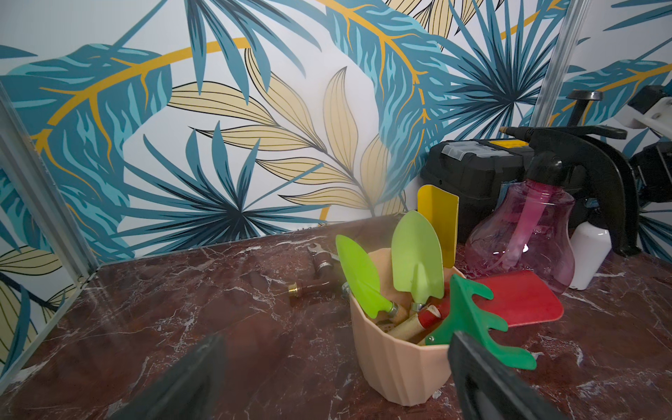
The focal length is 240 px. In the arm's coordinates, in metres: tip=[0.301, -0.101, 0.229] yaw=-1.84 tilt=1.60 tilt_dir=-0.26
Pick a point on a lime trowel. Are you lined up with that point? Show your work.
Lime trowel: at (416, 254)
Spot straight below the gripper: below the picture
Offset right in the picture ≈ 0.104 m
Offset up in the picture ≈ 0.182 m
Picture right, in the arm's axes = (cos(yaw), sin(yaw)) = (cos(-1.84), sin(-1.84)) = (-0.266, -0.964)
Picture up, in the arm's axes = (-sin(yaw), cos(yaw)) = (0.964, -0.266)
Move = offset right × picture right + offset up × picture up = 0.104 × (-0.266, -0.964) + 0.182 × (0.964, -0.266) = (0.148, -0.149) m
New position = tip + move = (0.301, -0.101) + (0.148, -0.149) = (0.449, -0.250) m
Length of the move = √(0.148² + (-0.149)²) = 0.210 m
Lined up (within 0.02 m)? 0.210 ≥ 0.02, so no
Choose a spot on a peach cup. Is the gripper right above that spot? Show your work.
Peach cup: at (397, 363)
Spot straight below the gripper: below the picture
Offset right in the picture ≈ 0.061 m
Offset up in the picture ≈ 0.077 m
Picture right, in the arm's axes = (cos(yaw), sin(yaw)) = (cos(-1.84), sin(-1.84)) = (-0.266, -0.964)
Picture up, in the arm's axes = (-sin(yaw), cos(yaw)) = (0.964, -0.266)
Move = offset right × picture right + offset up × picture up = 0.061 × (-0.266, -0.964) + 0.077 × (0.964, -0.266) = (0.058, -0.079) m
New position = tip + move = (0.301, -0.101) + (0.058, -0.079) = (0.359, -0.180) m
Length of the move = √(0.058² + (-0.079)²) = 0.098 m
Lined up (within 0.02 m)? 0.098 ≥ 0.02, so no
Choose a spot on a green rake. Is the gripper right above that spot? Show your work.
Green rake: at (472, 320)
Spot straight below the gripper: below the picture
Offset right in the picture ≈ 0.113 m
Offset up in the picture ≈ 0.073 m
Picture right, in the arm's axes = (cos(yaw), sin(yaw)) = (cos(-1.84), sin(-1.84)) = (-0.266, -0.964)
Picture up, in the arm's axes = (-sin(yaw), cos(yaw)) = (0.964, -0.266)
Move = offset right × picture right + offset up × picture up = 0.113 × (-0.266, -0.964) + 0.073 × (0.964, -0.266) = (0.040, -0.128) m
New position = tip + move = (0.301, -0.101) + (0.040, -0.128) = (0.341, -0.229) m
Length of the move = √(0.040² + (-0.128)²) = 0.134 m
Lined up (within 0.02 m)? 0.134 ≥ 0.02, so no
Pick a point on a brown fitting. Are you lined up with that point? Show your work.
Brown fitting: at (309, 289)
Spot straight below the gripper: below the picture
Offset right in the picture ≈ -0.039 m
Offset up in the picture ≈ 0.243 m
Picture right, in the arm's axes = (cos(yaw), sin(yaw)) = (cos(-1.84), sin(-1.84)) = (-0.266, -0.964)
Picture up, in the arm's axes = (-sin(yaw), cos(yaw)) = (0.964, -0.266)
Move = offset right × picture right + offset up × picture up = -0.039 × (-0.266, -0.964) + 0.243 × (0.964, -0.266) = (0.245, -0.027) m
New position = tip + move = (0.301, -0.101) + (0.245, -0.027) = (0.546, -0.128) m
Length of the move = √(0.245² + (-0.027)²) = 0.246 m
Lined up (within 0.02 m)? 0.246 ≥ 0.02, so no
